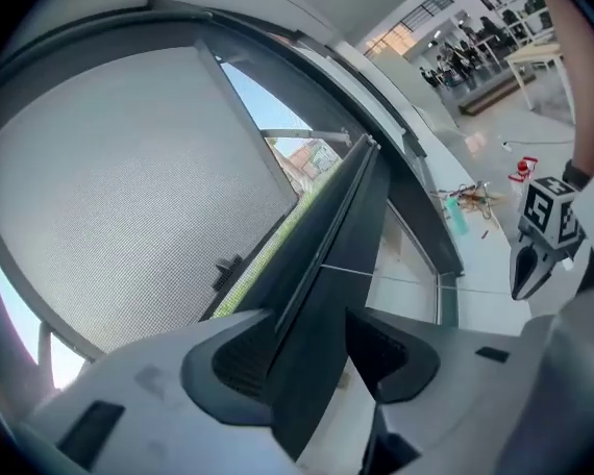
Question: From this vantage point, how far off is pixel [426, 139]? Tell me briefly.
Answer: 1544 millimeters or so.

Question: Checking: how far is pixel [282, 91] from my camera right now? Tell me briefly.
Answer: 369 millimeters or so.

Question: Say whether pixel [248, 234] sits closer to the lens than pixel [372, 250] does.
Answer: No

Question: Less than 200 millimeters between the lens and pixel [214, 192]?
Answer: No

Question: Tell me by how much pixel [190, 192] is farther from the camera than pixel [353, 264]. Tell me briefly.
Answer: 229 millimeters.

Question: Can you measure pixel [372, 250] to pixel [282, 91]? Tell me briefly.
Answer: Around 518 millimeters, point to point.

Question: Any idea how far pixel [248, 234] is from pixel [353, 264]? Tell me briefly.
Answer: 406 millimeters

